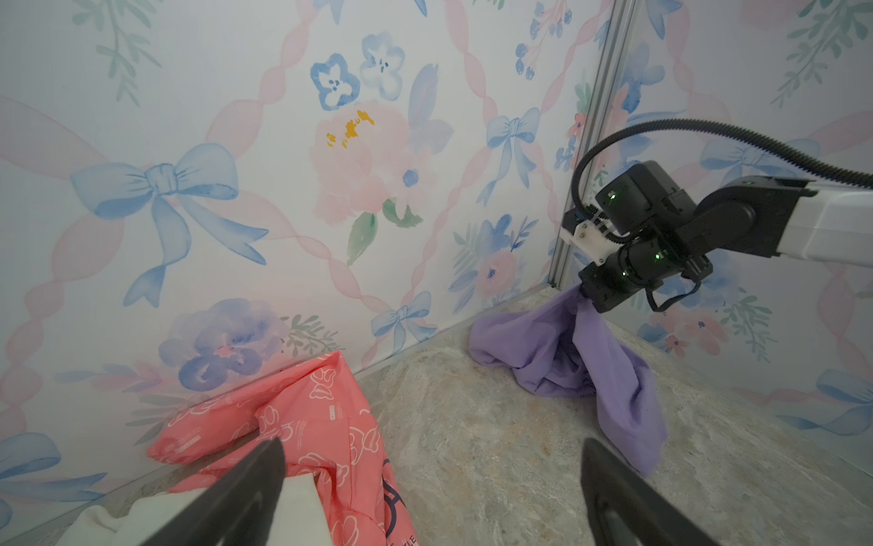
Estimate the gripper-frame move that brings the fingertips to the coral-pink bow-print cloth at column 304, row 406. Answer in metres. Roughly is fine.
left: 0.16; down: 0.22; forward: 0.22
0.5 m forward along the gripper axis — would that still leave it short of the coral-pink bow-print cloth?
nope
